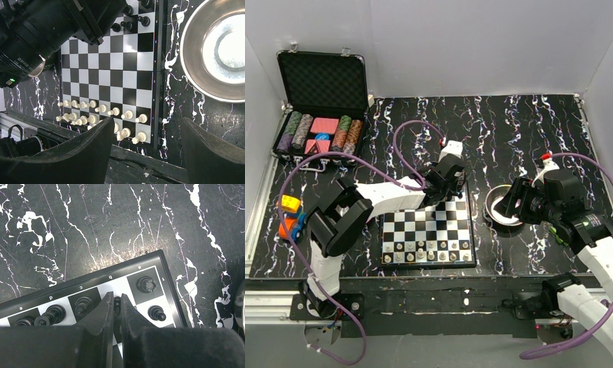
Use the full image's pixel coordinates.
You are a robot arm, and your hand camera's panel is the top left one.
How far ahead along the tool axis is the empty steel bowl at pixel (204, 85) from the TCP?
Approximately 8.9 cm.

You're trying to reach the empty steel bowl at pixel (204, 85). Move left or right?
Right.

